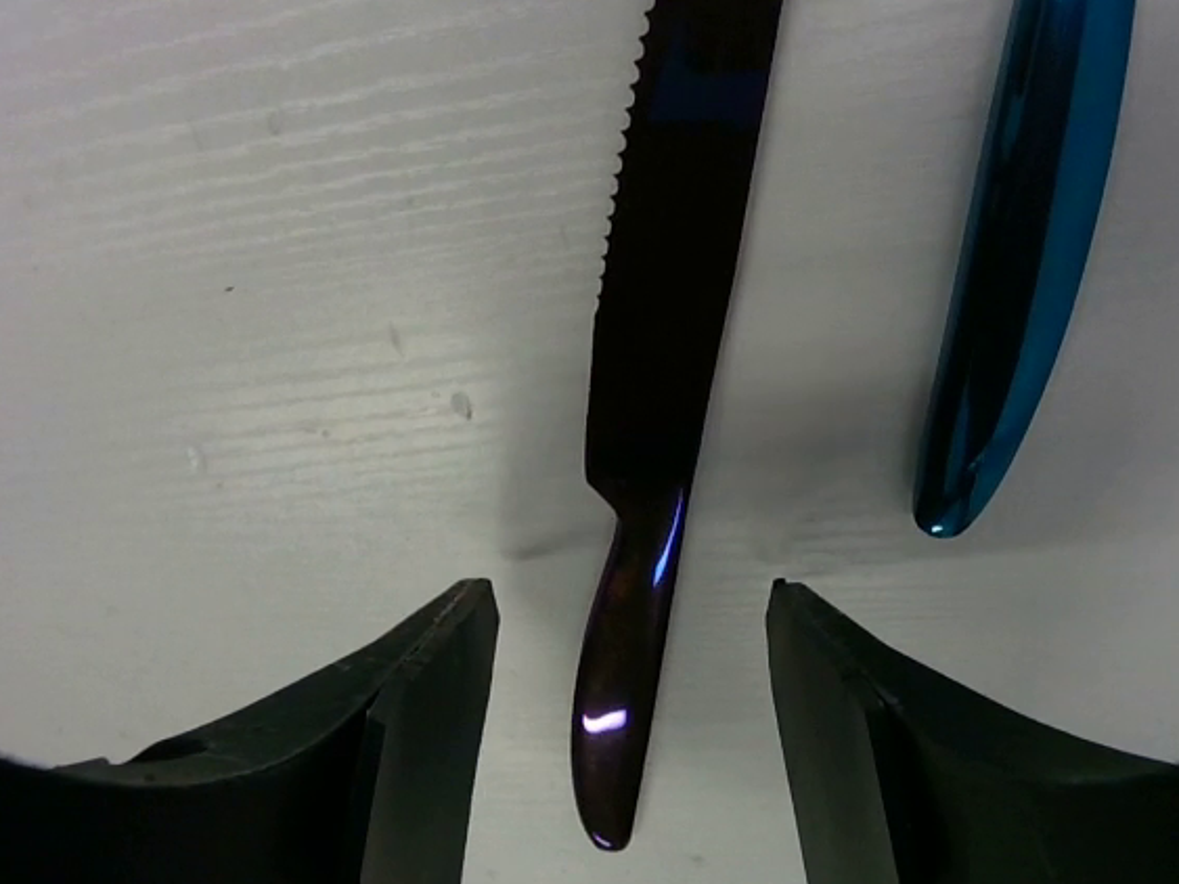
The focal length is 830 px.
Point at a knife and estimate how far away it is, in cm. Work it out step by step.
Location: (687, 237)
Opposite edges: (589, 399), (705, 420)
Span in the image = √((705 - 589)² + (420 - 399)²) = 118 px
Real span ≈ 1.9 cm
Depth = focal length × real span / span in the image = 830 × 1.9 / 118 = 13.4 cm
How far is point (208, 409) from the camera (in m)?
0.145
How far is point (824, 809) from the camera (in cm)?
10.5
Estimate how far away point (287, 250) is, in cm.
12.9
